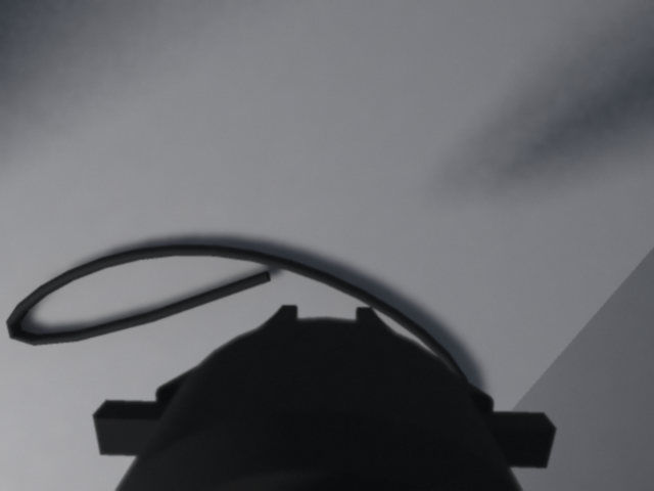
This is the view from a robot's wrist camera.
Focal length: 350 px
Input: Compute the depth of the spot at pixel 57,448 in camera coordinates. I need it in centimeters. A rough figure will do. Spell it out.
Output: twenty-two centimetres
Input: What is the distance between the camera and the spot at pixel 626,438 (centimeters)? A rough figure will do. Spell it out.
Output: one hundred ten centimetres
Input: Could you work out the distance between the spot at pixel 406,31 and the spot at pixel 57,448 (centimeters)? A rough figure will do. Spell it out.
Output: thirty-two centimetres
Input: Less than 9 centimetres from the camera: is that where the spot at pixel 406,31 is?
Output: no
